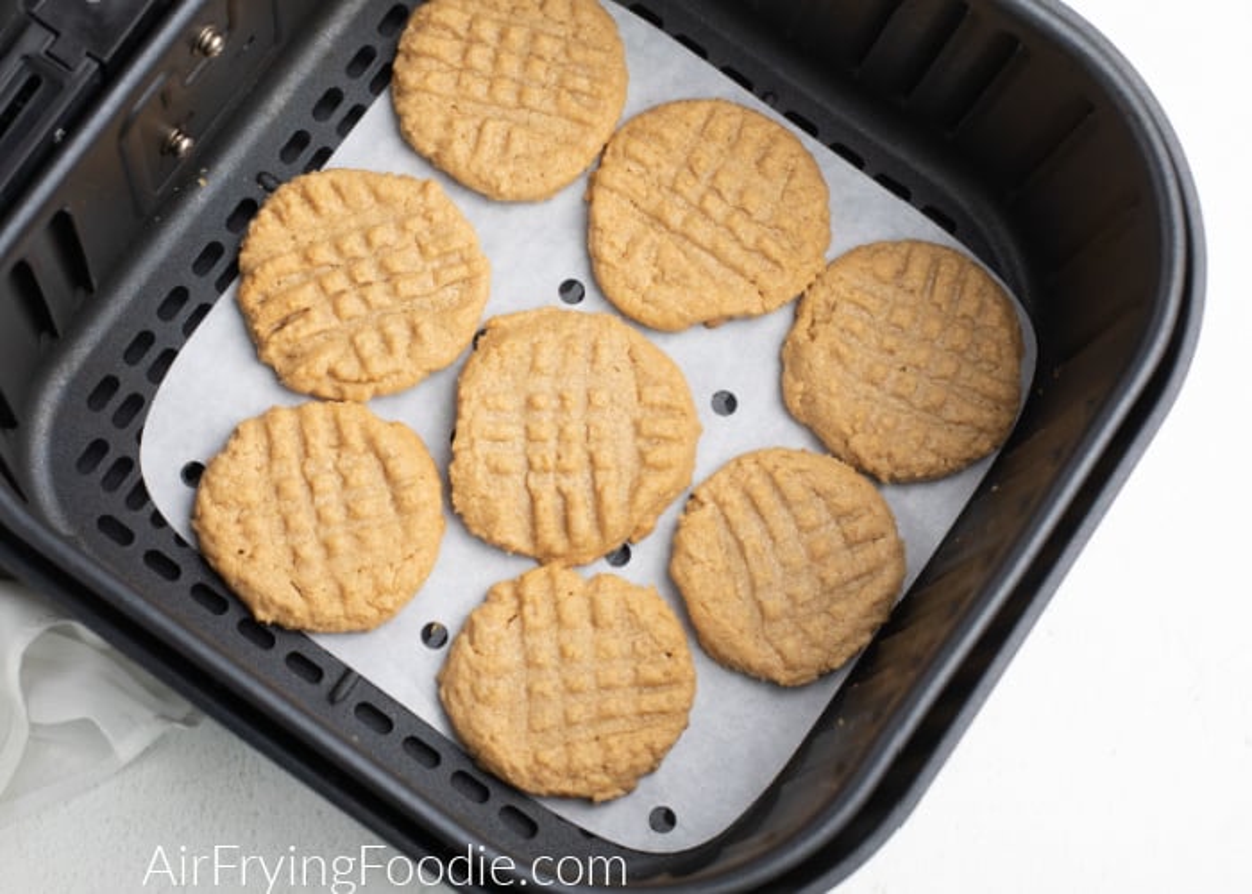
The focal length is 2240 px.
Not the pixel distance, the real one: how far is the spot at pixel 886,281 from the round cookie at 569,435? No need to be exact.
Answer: 89 millimeters.
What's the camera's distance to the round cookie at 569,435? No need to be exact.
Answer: 541 millimeters.
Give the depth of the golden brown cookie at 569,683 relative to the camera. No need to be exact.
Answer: 528 millimeters.
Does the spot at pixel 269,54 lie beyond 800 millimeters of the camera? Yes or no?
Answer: No.
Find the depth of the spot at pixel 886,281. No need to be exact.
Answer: 559 millimeters.
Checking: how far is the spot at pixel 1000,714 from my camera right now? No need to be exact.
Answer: 595 millimeters.
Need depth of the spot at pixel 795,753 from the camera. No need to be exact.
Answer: 537 millimeters.
